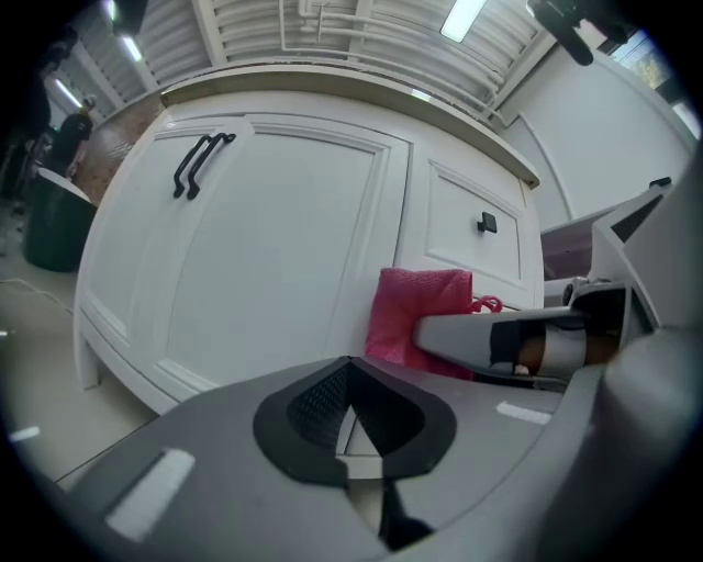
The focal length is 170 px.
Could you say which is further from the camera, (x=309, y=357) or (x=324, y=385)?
(x=309, y=357)

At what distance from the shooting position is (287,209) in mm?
175

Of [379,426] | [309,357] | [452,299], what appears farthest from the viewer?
[309,357]

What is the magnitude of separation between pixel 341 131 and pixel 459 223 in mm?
220

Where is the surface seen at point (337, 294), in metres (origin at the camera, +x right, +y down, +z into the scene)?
(-0.015, 0.016, 0.168)

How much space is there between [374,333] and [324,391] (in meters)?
0.061

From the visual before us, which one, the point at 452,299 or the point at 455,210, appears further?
the point at 455,210

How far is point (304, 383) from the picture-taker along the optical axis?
0.230 ft

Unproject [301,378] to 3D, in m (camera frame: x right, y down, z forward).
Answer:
(-0.026, 0.051, 0.075)

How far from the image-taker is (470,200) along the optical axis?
0.714ft

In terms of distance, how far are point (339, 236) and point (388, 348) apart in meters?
0.123

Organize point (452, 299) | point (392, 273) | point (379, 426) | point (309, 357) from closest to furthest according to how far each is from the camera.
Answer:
point (379, 426) → point (452, 299) → point (392, 273) → point (309, 357)

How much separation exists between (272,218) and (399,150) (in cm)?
20.3

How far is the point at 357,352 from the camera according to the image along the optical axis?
0.527ft

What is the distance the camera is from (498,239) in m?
0.217

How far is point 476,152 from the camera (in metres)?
0.241

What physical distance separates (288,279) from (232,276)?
0.212 feet

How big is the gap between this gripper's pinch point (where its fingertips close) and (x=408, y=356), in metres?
0.034

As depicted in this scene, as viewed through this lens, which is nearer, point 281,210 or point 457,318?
point 457,318

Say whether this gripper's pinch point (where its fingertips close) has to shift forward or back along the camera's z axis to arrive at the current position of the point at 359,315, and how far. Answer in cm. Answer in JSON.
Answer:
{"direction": "forward", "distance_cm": 5.6}

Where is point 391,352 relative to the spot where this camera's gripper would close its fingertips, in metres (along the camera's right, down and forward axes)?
(0.022, 0.003, 0.008)

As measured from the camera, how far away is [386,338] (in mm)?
122

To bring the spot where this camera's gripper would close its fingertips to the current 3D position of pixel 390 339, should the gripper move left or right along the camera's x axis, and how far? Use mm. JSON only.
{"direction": "right", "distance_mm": 21}

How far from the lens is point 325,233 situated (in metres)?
0.176

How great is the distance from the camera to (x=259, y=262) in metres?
0.163

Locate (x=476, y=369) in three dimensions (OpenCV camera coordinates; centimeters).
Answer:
(6.6, 4.8, 7.0)

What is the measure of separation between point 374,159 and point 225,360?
0.309m
